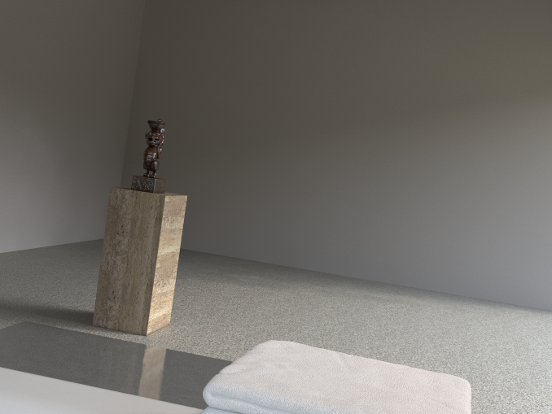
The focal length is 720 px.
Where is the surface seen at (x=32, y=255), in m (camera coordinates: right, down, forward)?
(-1.84, 0.37, 5.48)

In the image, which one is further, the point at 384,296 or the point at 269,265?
the point at 269,265

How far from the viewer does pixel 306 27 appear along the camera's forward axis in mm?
6904

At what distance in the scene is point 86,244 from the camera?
652cm

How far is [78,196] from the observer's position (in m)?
6.47

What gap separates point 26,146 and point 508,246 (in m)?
4.23

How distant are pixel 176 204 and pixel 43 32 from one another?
259 centimetres

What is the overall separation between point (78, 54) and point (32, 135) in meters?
0.91

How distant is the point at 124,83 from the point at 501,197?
3.73 meters

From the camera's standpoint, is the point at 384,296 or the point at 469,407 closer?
the point at 469,407

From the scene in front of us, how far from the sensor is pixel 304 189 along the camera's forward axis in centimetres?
694

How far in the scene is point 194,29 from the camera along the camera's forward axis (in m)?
7.13

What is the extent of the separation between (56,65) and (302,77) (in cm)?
231

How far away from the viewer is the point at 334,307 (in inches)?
200

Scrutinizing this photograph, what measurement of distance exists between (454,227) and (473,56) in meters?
1.58

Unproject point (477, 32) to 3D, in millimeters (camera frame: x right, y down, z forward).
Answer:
(1846, -1595, 6582)

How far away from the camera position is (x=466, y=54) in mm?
6605

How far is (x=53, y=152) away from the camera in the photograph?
5926 millimetres

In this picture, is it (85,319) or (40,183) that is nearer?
(85,319)

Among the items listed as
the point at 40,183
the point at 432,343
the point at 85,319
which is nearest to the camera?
the point at 85,319

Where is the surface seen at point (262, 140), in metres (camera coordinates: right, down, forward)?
(-0.13, -0.65, 7.01)

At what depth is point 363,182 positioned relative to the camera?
6.82m

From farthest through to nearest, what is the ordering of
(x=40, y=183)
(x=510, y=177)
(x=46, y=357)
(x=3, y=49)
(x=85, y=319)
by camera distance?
(x=510, y=177) → (x=40, y=183) → (x=3, y=49) → (x=85, y=319) → (x=46, y=357)
